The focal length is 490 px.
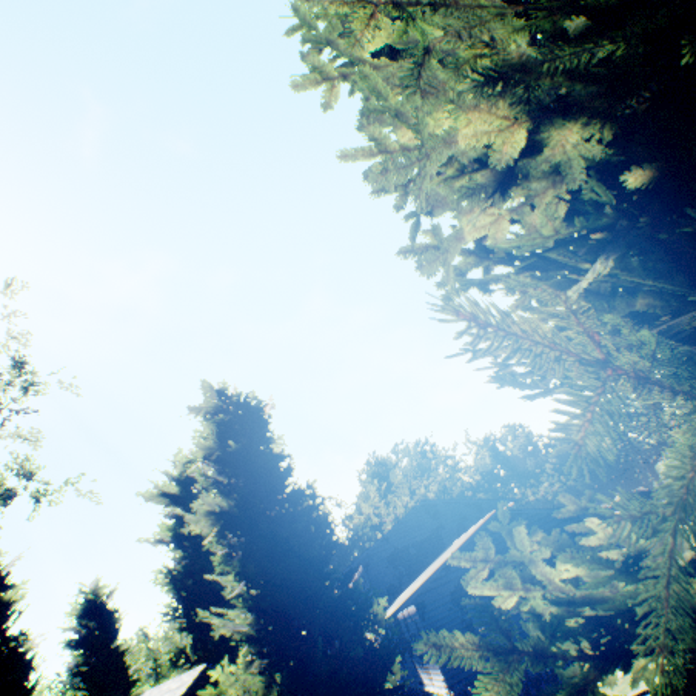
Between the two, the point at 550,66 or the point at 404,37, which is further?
the point at 404,37

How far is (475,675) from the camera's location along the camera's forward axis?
18.6 m

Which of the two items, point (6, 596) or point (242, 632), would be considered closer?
point (242, 632)

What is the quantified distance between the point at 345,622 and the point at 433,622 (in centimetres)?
502

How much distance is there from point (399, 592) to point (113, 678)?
2713 centimetres

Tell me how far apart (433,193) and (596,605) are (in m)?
3.05

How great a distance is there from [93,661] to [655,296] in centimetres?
5311

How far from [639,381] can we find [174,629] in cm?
4708

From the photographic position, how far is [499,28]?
2.69 meters

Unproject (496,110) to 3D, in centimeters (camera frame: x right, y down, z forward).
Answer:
(83, -130, 276)

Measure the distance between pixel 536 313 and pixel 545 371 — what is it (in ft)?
2.72

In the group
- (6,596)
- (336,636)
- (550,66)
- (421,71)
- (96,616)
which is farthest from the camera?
(96,616)

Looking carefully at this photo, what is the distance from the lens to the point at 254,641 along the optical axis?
17094mm

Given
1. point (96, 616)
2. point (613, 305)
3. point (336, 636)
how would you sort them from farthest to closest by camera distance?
point (96, 616) → point (336, 636) → point (613, 305)

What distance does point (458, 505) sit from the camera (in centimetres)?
3232

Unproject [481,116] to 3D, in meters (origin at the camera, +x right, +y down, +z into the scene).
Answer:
(0.75, -1.27, 2.78)

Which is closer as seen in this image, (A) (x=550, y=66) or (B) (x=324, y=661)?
(A) (x=550, y=66)

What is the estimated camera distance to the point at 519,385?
209cm

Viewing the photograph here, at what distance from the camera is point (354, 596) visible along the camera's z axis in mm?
18065

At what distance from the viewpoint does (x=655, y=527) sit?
1.01 meters

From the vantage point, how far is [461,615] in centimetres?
1975

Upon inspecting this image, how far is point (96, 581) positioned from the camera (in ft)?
150

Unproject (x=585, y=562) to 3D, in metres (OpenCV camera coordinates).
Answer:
(0.99, 0.90, 1.89)
